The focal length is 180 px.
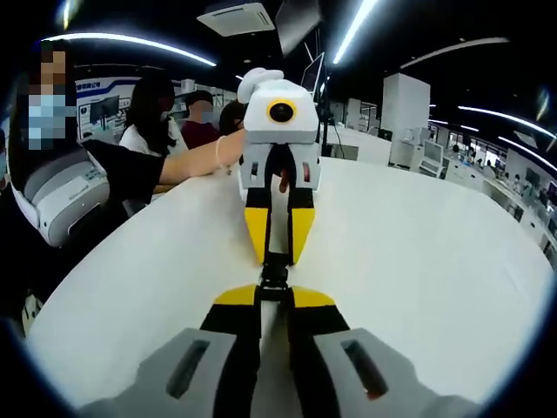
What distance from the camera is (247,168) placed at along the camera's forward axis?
0.175m

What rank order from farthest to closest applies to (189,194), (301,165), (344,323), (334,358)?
1. (189,194)
2. (301,165)
3. (344,323)
4. (334,358)

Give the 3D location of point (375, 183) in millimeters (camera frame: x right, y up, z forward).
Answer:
(221, 56, 371)

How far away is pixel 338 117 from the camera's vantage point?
491.6cm

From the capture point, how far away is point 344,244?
0.187 metres

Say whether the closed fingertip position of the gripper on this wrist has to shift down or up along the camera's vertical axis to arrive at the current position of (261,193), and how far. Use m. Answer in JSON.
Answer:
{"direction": "up", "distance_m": 0.069}

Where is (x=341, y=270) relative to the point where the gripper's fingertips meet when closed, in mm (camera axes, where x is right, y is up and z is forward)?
(47, -1, 25)

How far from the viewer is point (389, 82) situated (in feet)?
10.863

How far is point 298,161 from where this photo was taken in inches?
6.89

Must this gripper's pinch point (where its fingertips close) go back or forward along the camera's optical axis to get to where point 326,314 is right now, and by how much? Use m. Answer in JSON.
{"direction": "back", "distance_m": 0.050}

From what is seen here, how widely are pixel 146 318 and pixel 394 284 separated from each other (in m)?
0.212

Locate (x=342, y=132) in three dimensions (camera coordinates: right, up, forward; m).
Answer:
(0.745, 0.866, 1.894)

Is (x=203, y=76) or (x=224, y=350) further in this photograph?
(x=203, y=76)

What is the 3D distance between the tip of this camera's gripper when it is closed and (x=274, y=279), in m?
0.018

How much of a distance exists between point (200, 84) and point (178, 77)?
766 millimetres

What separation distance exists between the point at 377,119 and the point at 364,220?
225.67 inches

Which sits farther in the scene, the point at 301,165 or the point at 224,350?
the point at 301,165

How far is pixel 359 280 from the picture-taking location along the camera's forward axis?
140 mm

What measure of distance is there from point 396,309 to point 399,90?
16.397 feet

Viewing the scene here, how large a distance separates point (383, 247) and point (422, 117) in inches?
196.11

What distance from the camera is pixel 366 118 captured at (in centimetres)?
457.1

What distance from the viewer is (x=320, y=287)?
0.137 meters

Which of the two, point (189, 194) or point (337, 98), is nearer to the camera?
point (189, 194)

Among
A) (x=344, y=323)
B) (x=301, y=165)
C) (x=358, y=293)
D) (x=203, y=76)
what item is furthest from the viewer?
(x=203, y=76)

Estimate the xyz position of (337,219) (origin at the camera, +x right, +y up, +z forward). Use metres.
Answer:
(0.078, -0.014, 0.232)

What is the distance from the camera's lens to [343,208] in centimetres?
25.9
